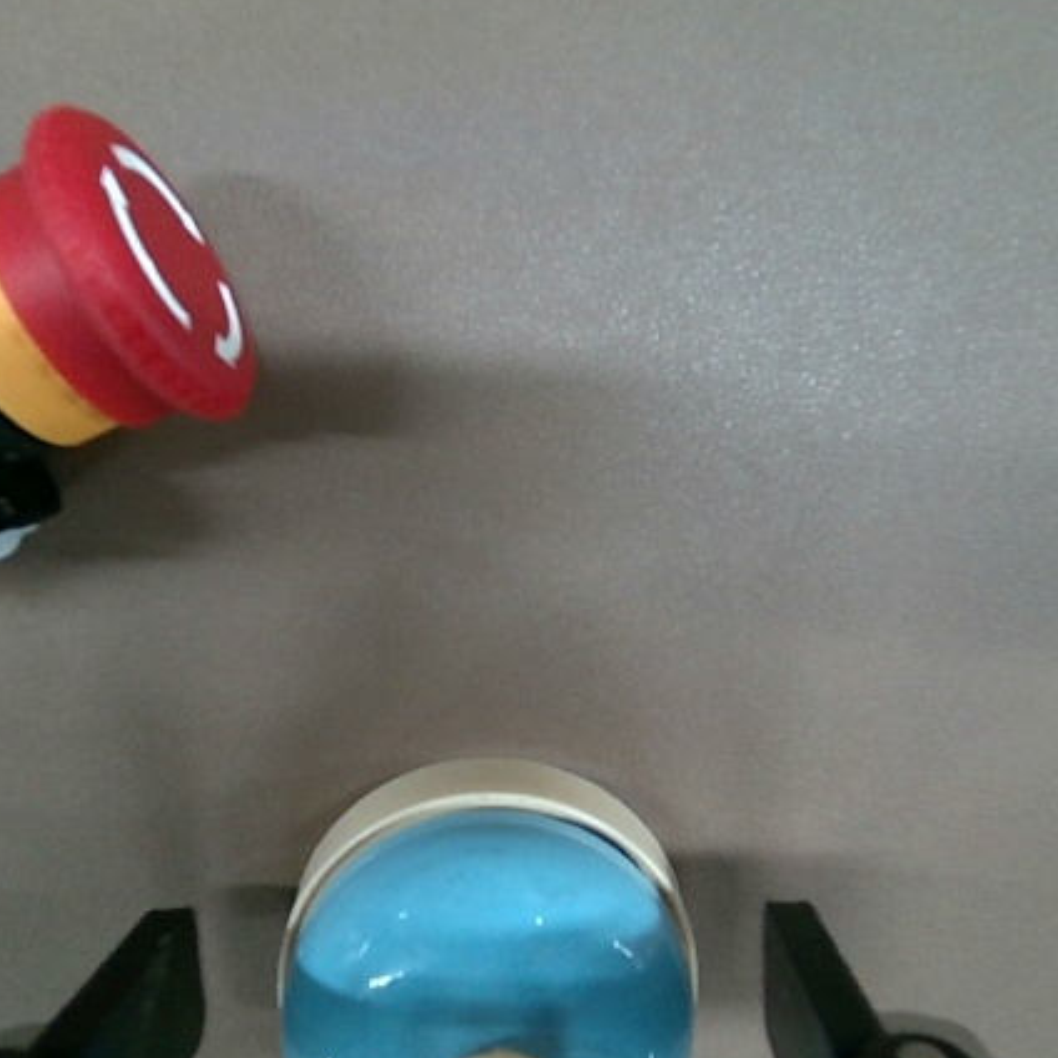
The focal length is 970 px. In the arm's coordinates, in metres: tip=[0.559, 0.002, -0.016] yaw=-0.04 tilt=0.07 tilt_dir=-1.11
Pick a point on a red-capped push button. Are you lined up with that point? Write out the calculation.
Red-capped push button: pixel (3, 368)
Going straight down, the gripper lands at: (480, 924)
Error right in the image ≈ -0.051 m
Error up in the image ≈ 0.092 m
Image right, in the arm's axes = (cos(yaw), sin(yaw)) = (cos(-0.04), sin(-0.04)) = (0.999, -0.040)
Image up, in the arm's axes = (-sin(yaw), cos(yaw)) = (0.040, 0.999)
Move = error right × image right + error up × image up = -0.051 × (0.999, -0.040) + 0.092 × (0.040, 0.999) = (-0.047, 0.094) m
Goal = tip + move = (0.559, 0.002) + (-0.047, 0.094) = (0.512, 0.096) m
Distance to move = √((-0.047)² + 0.094²) = 0.105 m
Lined up (within 0.02 m)? 0.105 ≥ 0.02, so no
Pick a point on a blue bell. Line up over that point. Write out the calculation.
Blue bell: pixel (487, 969)
Going straight down, the gripper lands at: (480, 924)
Error right in the image ≈ 0.002 m
Error up in the image ≈ 0.018 m (as if seen from straight overhead; perspective puts the point's pixel below the landing spot)
Image right, in the arm's axes = (cos(yaw), sin(yaw)) = (cos(-0.04), sin(-0.04)) = (0.999, -0.040)
Image up, in the arm's axes = (-sin(yaw), cos(yaw)) = (0.040, 0.999)
Move = error right × image right + error up × image up = 0.002 × (0.999, -0.040) + 0.018 × (0.040, 0.999) = (0.003, 0.018) m
Goal = tip + move = (0.559, 0.002) + (0.003, 0.018) = (0.562, 0.020) m
Distance to move = √(0.003² + 0.018²) = 0.018 m
Lined up to begin with (within 0.02 m)? 0.018 < 0.02, so yes
